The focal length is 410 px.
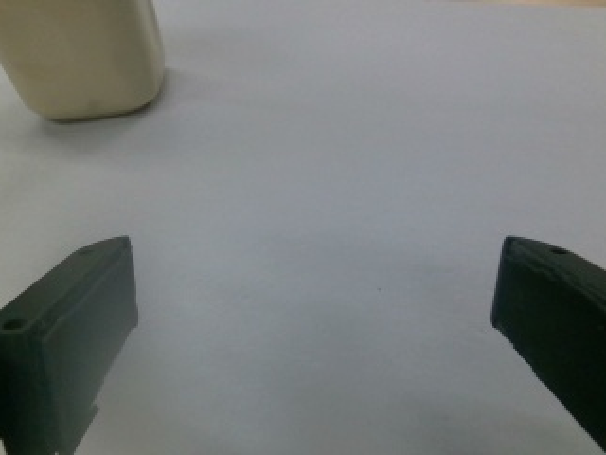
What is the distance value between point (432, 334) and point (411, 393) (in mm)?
22

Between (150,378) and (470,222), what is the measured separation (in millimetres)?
135

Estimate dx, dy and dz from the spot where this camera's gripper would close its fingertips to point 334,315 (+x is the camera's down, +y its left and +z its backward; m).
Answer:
(0.024, -0.009, -0.031)

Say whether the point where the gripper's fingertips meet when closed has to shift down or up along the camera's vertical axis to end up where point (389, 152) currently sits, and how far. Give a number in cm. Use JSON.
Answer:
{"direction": "up", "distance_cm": 4.4}

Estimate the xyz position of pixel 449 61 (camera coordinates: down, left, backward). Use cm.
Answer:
(-11.0, -9.6, -27.7)

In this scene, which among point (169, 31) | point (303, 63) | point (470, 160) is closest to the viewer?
point (470, 160)

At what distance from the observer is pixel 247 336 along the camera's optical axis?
0.138 meters

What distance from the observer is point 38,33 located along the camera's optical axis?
0.645 ft

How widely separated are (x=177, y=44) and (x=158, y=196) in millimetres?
184

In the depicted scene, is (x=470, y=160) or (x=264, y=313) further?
(x=470, y=160)

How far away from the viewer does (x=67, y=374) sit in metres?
0.065

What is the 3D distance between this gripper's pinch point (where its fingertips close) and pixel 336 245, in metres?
0.055

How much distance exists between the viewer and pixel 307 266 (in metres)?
0.159

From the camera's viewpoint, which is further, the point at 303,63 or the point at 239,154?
the point at 303,63

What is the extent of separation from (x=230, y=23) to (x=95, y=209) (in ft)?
0.757

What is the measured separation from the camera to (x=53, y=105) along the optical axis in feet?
0.739

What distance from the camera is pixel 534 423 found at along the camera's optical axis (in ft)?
0.386

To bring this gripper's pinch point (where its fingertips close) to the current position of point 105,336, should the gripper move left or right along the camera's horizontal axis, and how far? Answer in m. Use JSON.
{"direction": "left", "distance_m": 0.040}

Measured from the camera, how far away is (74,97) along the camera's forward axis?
8.80 inches

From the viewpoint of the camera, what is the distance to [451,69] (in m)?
0.269

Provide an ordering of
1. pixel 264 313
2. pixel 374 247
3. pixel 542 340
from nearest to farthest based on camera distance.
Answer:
pixel 542 340 → pixel 264 313 → pixel 374 247

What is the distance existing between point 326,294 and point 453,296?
4.4 centimetres

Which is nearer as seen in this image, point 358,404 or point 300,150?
point 358,404

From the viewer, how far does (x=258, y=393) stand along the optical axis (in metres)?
0.125

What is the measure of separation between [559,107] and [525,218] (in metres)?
0.098

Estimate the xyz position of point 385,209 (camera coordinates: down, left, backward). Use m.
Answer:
(-0.008, -0.035, -0.180)

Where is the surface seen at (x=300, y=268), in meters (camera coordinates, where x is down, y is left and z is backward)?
(0.016, 0.001, -0.159)
